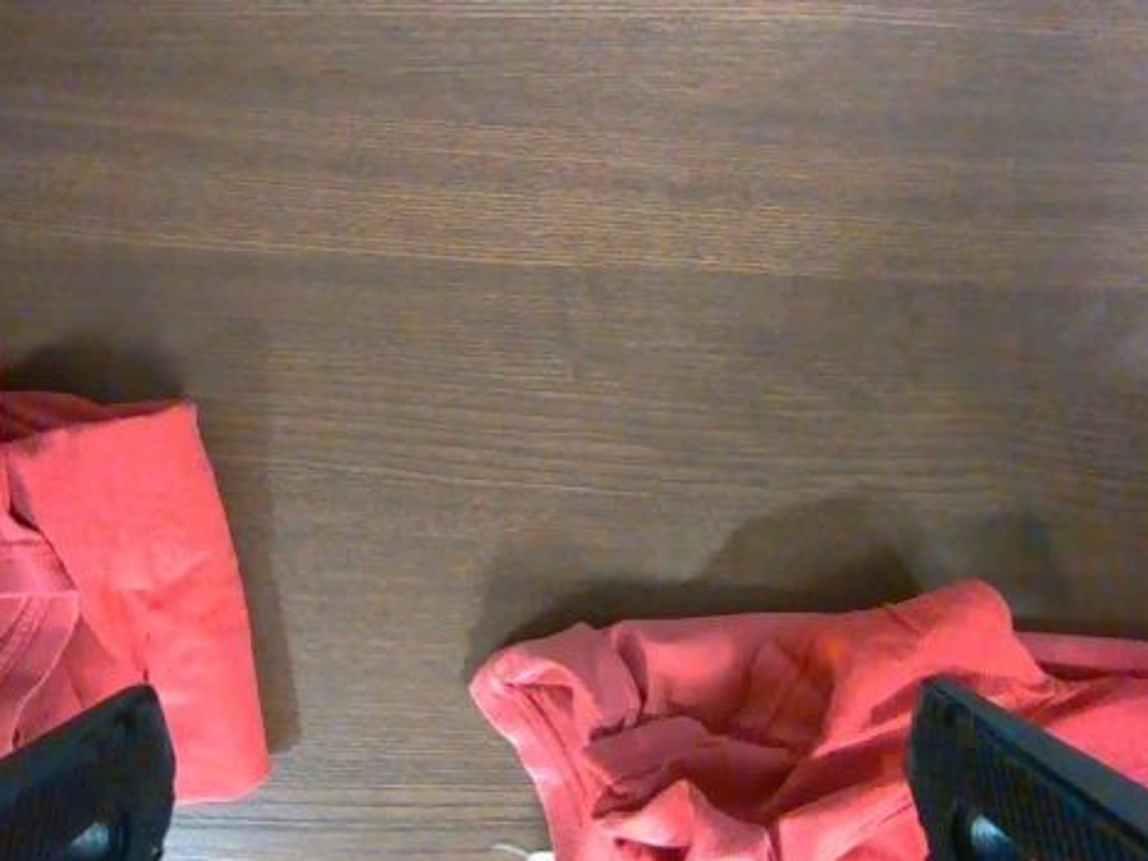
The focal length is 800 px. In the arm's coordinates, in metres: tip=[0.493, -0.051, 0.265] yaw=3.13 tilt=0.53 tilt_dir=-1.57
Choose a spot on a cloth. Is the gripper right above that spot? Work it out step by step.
Cloth: pixel (709, 729)
Spot straight below the gripper: (546, 558)
Error right in the picture ≈ 0.069 m
Error up in the picture ≈ -0.067 m
Picture right, in the arm's axes = (cos(yaw), sin(yaw)) = (cos(3.13), sin(3.13)) = (-1.000, 0.012)
Picture up, in the arm's axes = (-sin(yaw), cos(yaw)) = (-0.012, -1.000)
Move = error right · picture right + error up · picture up = 0.069 · (-1.000, 0.012) + (-0.067) · (-0.012, -1.000) = (-0.068, 0.068) m
New position = tip + move = (0.493, -0.051) + (-0.068, 0.068) = (0.425, 0.017) m
Length of the move = √((-0.068)² + 0.068²) = 0.096 m
Lined up (within 0.02 m)? 0.096 ≥ 0.02, so no
